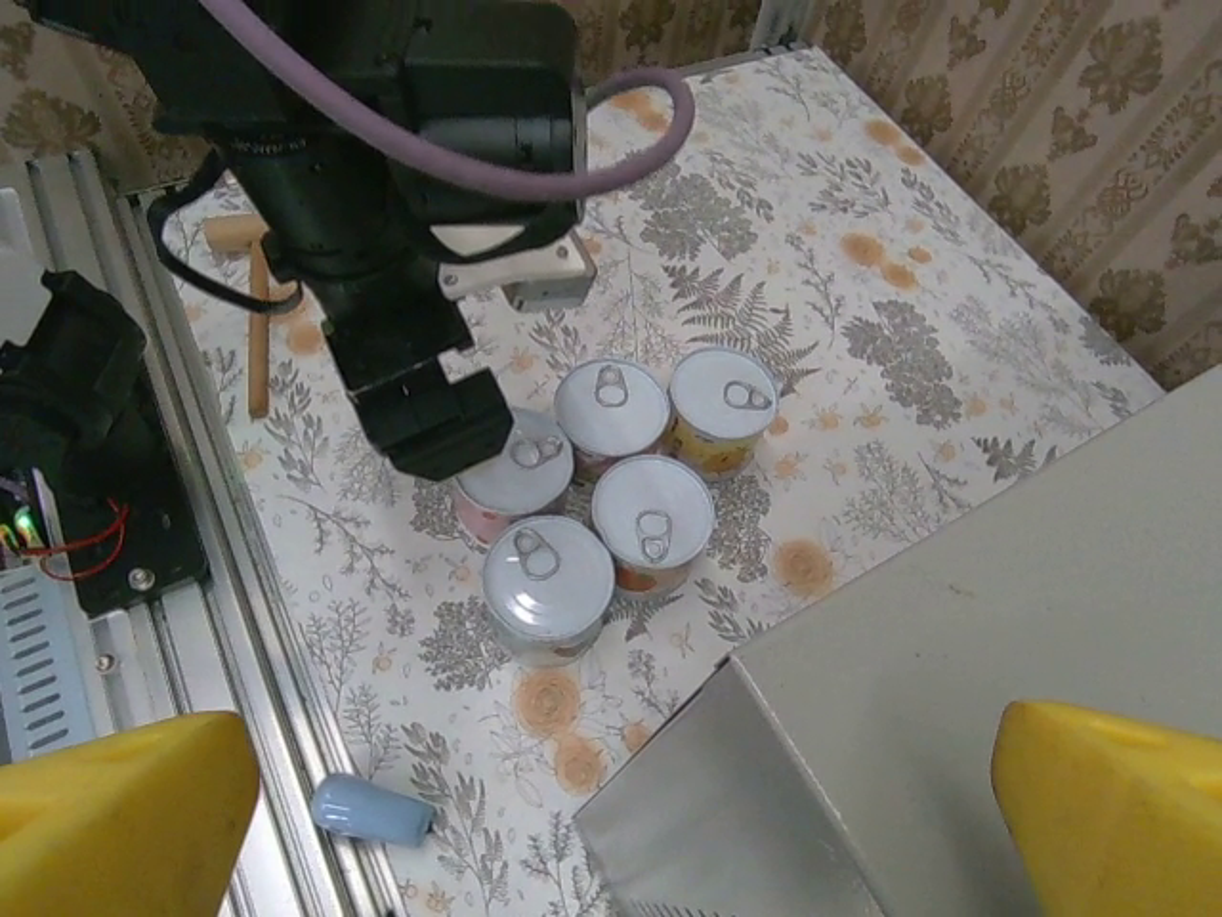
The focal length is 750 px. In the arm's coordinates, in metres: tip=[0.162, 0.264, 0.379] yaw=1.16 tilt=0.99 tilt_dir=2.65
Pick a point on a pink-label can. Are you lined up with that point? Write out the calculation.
Pink-label can: at (524, 482)
Where the gripper would land if lowered vertically: (535, 874)
Offset right in the image: about -0.017 m
Offset up in the image: about 0.205 m
Image right, in the arm's axes = (cos(yaw), sin(yaw)) = (cos(1.16), sin(1.16)) = (0.399, 0.917)
Image up, in the arm's axes = (-sin(yaw), cos(yaw)) = (-0.917, 0.399)
Move = offset right * image right + offset up * image up = -0.017 * (0.399, 0.917) + 0.205 * (-0.917, 0.399) = (-0.195, 0.066) m
New position = tip + move = (0.162, 0.264) + (-0.195, 0.066) = (-0.033, 0.330) m
Length of the move = sqrt((-0.195)^2 + 0.066^2) = 0.206 m
Lined up (within 0.02 m)? 0.206 >= 0.02, so no
